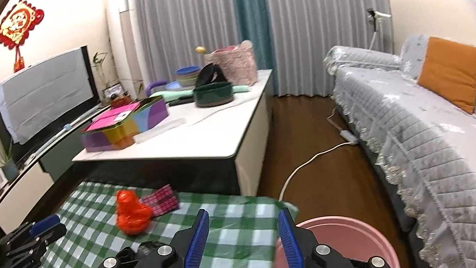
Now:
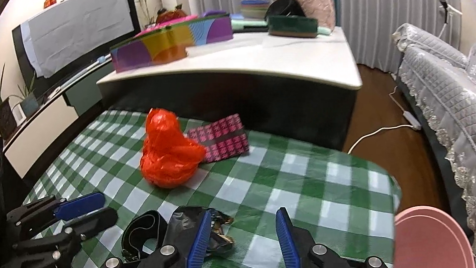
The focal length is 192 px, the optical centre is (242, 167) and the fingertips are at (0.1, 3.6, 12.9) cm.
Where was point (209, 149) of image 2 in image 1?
[155, 208]
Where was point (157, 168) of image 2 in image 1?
[126, 223]
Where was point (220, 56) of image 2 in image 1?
[156, 143]
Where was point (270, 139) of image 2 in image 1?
[192, 196]
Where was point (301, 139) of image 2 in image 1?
[211, 192]
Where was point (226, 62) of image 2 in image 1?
[158, 150]
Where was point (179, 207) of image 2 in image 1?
[141, 243]
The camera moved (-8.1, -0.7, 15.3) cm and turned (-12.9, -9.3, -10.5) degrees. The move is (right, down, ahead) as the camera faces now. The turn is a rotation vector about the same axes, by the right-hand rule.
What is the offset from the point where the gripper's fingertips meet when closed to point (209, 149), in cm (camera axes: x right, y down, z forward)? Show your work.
In image 1: (155, 208)
Lens distortion: too large to triangulate
Estimated depth ≈ 25.1 cm
Right of the camera ≈ -4.5 cm
Down from the camera ≈ -2.4 cm
From the fingertips = (right, down, depth) - fingertips = (-4.5, -2.4, 25.1) - (0.1, 3.6, 12.9) = (-4.6, -6.0, 12.2) cm
Between the fingers? no
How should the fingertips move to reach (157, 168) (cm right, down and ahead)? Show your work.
In image 1: (126, 223)
Lens distortion: too large to triangulate
Estimated depth ≈ 19.3 cm
Right of the camera ≈ -9.2 cm
Down from the camera ≈ 0.0 cm
From the fingertips = (right, down, depth) - fingertips = (-9.2, 0.0, 19.3) - (0.1, 3.6, 12.9) = (-9.3, -3.6, 6.4) cm
Between the fingers? no
